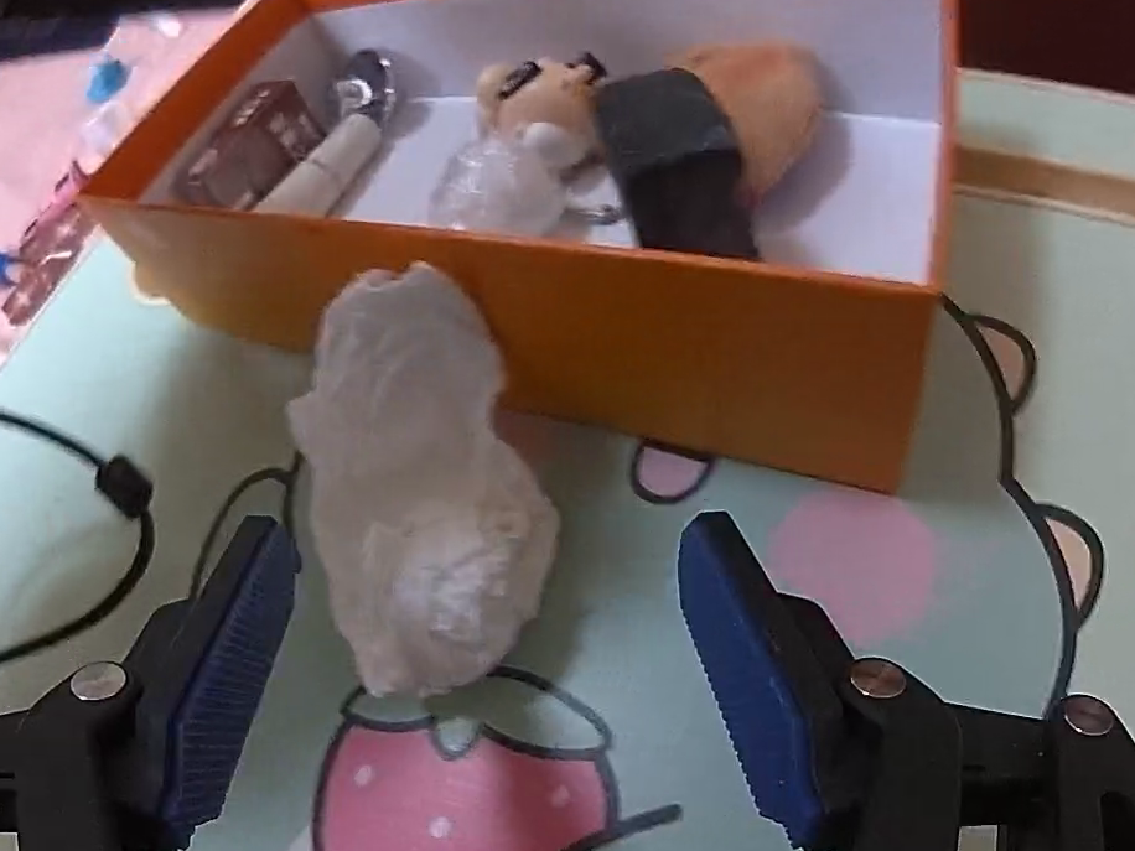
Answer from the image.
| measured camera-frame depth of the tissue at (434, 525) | 14.9 cm |
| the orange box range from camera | 13.2 cm |
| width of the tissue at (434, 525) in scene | 4.5 cm |
